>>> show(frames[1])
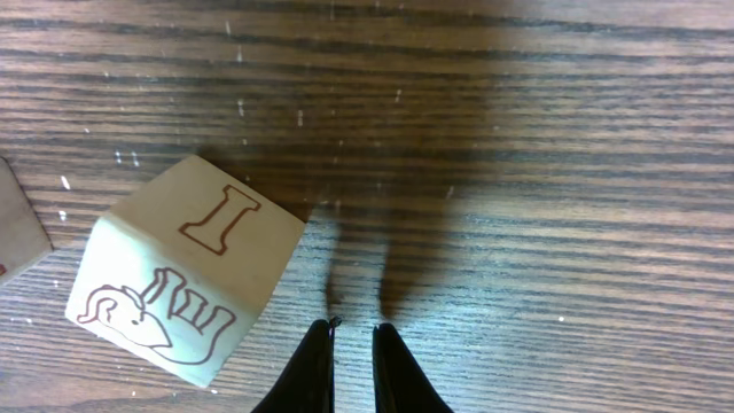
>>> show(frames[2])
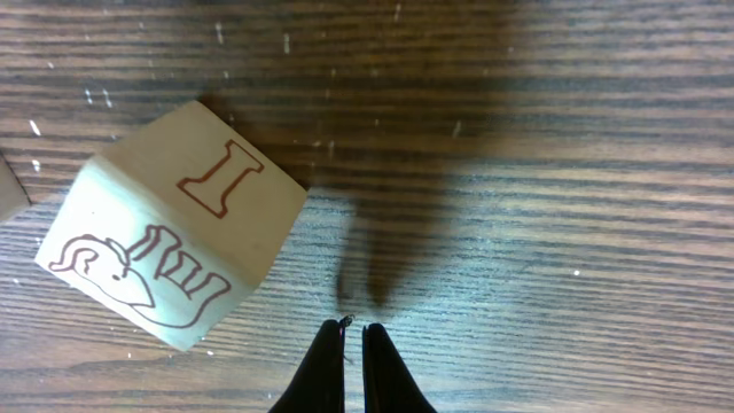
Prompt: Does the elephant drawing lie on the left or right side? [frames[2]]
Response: left

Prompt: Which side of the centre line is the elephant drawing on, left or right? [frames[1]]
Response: left

